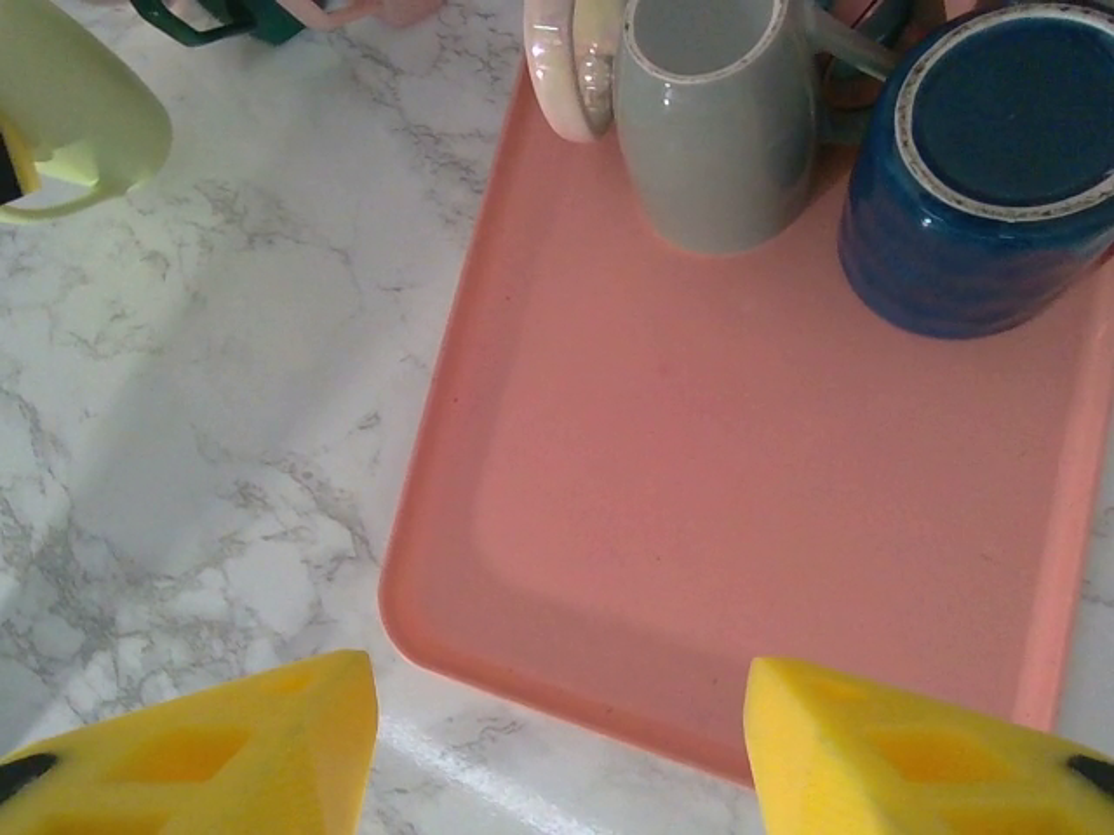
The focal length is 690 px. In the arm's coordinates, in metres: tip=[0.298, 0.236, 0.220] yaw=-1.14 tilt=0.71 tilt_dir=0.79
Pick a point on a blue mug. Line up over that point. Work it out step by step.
Blue mug: at (980, 207)
Going straight down, the gripper lands at: (705, 615)
Offset right in the picture: about 0.094 m
Offset up in the picture: about 0.120 m
Picture right, in the arm's axes = (cos(yaw), sin(yaw)) = (cos(-1.14), sin(-1.14)) = (0.418, -0.909)
Picture up, in the arm's axes = (-sin(yaw), cos(yaw)) = (0.909, 0.418)
Move = offset right * picture right + offset up * picture up = 0.094 * (0.418, -0.909) + 0.120 * (0.909, 0.418) = (0.148, -0.035) m
Goal = tip + move = (0.298, 0.236) + (0.148, -0.035) = (0.446, 0.201) m
Distance to move = sqrt(0.148^2 + (-0.035)^2) = 0.152 m
Already lined up (within 0.02 m)? 0.152 >= 0.02, so no
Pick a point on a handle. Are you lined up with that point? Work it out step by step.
Handle: at (176, 30)
Going straight down, the gripper lands at: (705, 615)
Offset right in the picture: about -0.236 m
Offset up in the picture: about 0.280 m
Picture right, in the arm's axes = (cos(yaw), sin(yaw)) = (cos(-1.14), sin(-1.14)) = (0.418, -0.909)
Picture up, in the arm's axes = (-sin(yaw), cos(yaw)) = (0.909, 0.418)
Move = offset right * picture right + offset up * picture up = -0.236 * (0.418, -0.909) + 0.280 * (0.909, 0.418) = (0.156, 0.332) m
Goal = tip + move = (0.298, 0.236) + (0.156, 0.332) = (0.454, 0.568) m
Distance to move = sqrt(0.156^2 + 0.332^2) = 0.367 m
Lined up (within 0.02 m)? 0.367 >= 0.02, so no
